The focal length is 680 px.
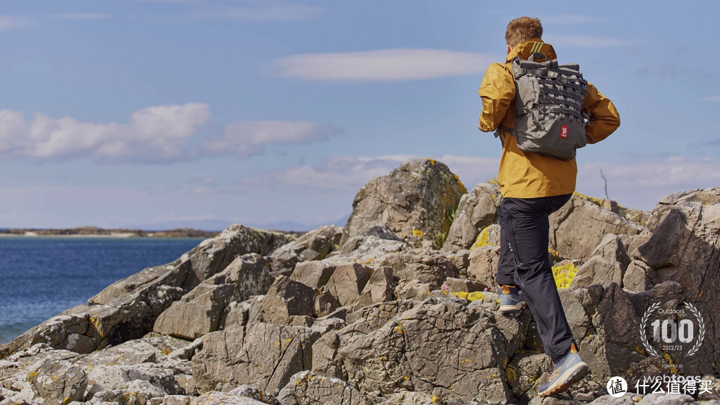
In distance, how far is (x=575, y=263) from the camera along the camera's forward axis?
10.3 meters

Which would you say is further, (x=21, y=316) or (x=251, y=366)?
(x=21, y=316)

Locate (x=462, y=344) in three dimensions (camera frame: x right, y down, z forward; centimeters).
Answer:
(114, 158, 752)

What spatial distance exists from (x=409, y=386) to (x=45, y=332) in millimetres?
6254

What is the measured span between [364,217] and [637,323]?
27.3 feet

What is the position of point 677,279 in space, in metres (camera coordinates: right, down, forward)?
(4.08, 1.00, 8.70)

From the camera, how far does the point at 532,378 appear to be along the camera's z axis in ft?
24.8

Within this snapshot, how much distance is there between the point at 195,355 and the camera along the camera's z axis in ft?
28.5

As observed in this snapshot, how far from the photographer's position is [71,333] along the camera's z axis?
1084 cm

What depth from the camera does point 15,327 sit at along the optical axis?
3431cm

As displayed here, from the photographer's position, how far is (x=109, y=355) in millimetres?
10047

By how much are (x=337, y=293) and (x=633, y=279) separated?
4252mm

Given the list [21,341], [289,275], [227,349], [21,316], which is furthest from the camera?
[21,316]

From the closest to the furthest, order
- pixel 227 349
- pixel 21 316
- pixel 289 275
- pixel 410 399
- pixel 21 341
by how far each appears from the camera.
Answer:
pixel 410 399 < pixel 227 349 < pixel 21 341 < pixel 289 275 < pixel 21 316

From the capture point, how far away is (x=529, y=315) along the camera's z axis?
26.1 feet

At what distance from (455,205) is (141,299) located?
7.48 m

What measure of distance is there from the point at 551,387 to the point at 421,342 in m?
1.48

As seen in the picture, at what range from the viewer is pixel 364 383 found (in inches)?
302

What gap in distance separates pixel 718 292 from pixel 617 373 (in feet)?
6.48

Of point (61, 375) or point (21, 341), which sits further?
point (21, 341)

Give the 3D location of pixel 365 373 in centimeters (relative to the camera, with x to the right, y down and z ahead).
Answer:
(6, 193, 766)

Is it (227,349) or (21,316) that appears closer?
(227,349)

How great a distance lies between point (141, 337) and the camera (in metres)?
11.3
